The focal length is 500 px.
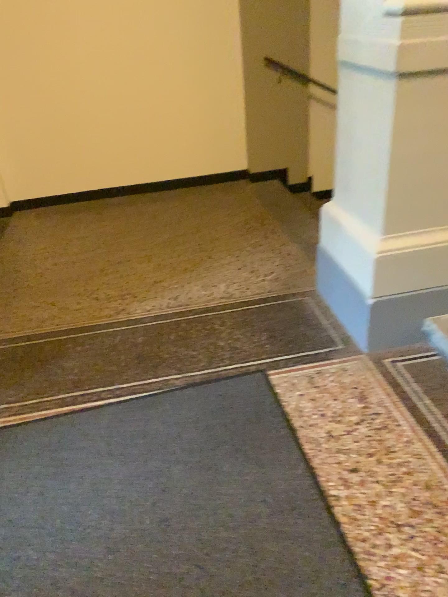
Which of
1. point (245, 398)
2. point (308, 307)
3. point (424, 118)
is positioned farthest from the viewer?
point (308, 307)

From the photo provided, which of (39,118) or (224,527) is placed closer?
(224,527)

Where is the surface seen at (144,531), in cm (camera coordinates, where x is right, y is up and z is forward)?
(-25, -77, 159)

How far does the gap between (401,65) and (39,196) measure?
138 inches

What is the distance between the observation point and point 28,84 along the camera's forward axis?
3979 millimetres

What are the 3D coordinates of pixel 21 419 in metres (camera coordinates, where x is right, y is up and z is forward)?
(-0.85, -0.54, 2.10)

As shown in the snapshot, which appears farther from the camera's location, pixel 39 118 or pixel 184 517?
pixel 39 118

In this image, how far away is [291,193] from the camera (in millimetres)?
4250

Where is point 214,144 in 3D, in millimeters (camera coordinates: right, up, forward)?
(-76, 1339, 4508)

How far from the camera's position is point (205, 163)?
4574mm

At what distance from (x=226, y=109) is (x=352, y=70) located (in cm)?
236

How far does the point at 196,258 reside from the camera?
3.30m

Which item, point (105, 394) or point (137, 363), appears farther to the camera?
point (137, 363)

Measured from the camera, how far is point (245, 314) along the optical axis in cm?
266

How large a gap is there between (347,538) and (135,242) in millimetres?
2607

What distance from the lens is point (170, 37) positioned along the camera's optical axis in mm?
4012

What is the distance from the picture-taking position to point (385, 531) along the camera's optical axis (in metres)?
1.52

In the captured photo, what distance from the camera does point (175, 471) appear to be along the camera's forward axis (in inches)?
70.2

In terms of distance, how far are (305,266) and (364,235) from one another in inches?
34.9

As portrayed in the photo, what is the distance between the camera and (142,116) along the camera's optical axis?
4.26 m

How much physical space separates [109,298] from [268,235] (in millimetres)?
1231

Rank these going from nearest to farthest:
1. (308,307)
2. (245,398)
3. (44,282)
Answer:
(245,398)
(308,307)
(44,282)

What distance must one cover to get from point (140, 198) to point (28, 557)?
3.32 meters
